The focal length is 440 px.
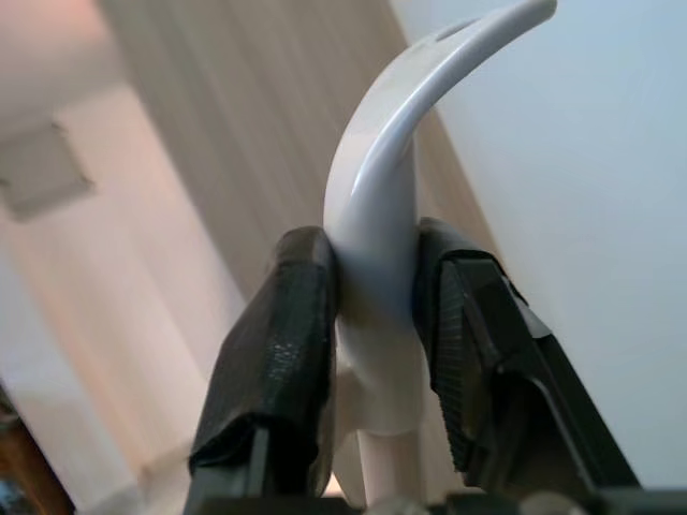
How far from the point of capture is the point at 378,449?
0.342ft

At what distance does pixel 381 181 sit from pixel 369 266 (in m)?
0.017

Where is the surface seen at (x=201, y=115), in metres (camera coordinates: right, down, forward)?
(-0.267, -0.254, 0.800)

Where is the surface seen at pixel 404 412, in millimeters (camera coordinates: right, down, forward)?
(14, 37, 101)

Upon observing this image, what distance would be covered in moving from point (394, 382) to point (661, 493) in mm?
54

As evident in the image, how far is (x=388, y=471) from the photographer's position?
0.358 feet

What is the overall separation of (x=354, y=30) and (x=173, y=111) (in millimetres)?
369

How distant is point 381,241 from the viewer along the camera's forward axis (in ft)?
0.265

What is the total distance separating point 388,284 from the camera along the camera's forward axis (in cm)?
8.6

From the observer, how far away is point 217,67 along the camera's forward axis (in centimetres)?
80.1

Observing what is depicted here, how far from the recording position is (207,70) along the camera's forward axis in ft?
2.632

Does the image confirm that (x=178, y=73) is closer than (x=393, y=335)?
No

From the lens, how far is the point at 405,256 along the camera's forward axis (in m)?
0.084

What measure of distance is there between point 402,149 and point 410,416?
6.3 centimetres

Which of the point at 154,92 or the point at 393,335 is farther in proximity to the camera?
the point at 154,92

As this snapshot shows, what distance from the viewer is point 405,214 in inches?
3.14

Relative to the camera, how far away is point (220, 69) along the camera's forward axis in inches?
31.54

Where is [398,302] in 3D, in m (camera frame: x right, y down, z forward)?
(0.011, 0.010, 0.089)

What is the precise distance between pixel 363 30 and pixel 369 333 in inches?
32.65
